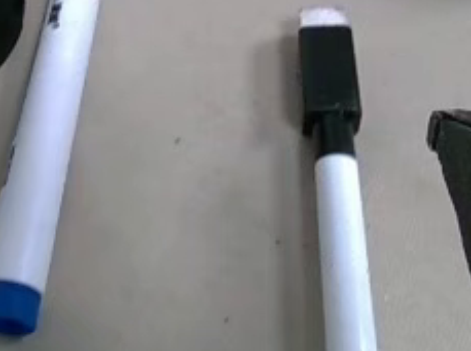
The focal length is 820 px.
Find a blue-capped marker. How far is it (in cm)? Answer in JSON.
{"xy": [19, 253], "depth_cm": 14.7}
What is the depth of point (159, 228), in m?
0.168
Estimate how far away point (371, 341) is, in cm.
13.6
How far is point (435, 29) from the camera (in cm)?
18.4
